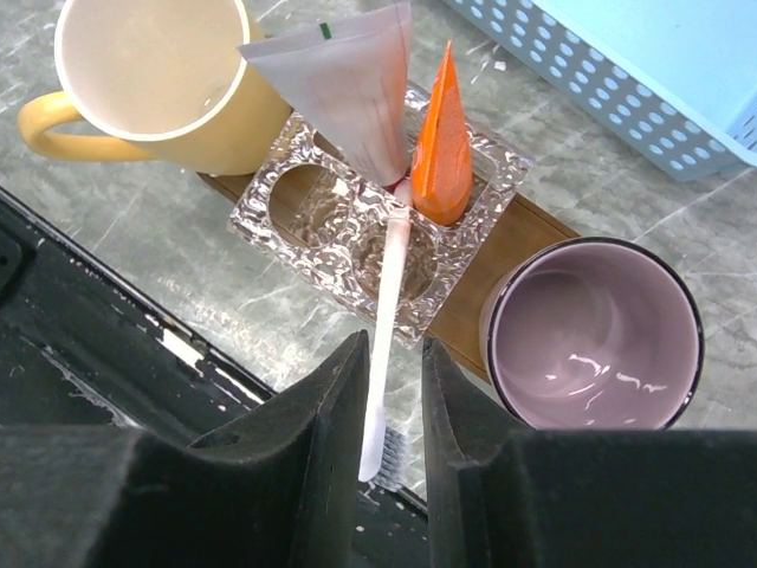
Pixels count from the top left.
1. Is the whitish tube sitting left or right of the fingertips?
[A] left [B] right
[A] left
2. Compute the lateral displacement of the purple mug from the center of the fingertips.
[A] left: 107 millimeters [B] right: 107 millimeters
[B] right: 107 millimeters
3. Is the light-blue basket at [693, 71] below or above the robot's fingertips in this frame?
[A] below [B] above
[B] above
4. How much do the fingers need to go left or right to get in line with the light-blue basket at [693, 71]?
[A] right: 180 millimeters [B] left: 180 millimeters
[A] right: 180 millimeters
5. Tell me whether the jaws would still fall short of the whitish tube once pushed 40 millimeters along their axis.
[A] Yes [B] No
[A] Yes
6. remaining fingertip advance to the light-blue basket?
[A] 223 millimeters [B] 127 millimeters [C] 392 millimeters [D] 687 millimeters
[A] 223 millimeters
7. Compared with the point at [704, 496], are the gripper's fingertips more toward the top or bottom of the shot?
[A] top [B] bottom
[A] top
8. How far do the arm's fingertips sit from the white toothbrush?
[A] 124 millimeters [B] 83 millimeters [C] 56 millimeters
[B] 83 millimeters
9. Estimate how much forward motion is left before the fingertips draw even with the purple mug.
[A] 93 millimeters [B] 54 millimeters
[A] 93 millimeters
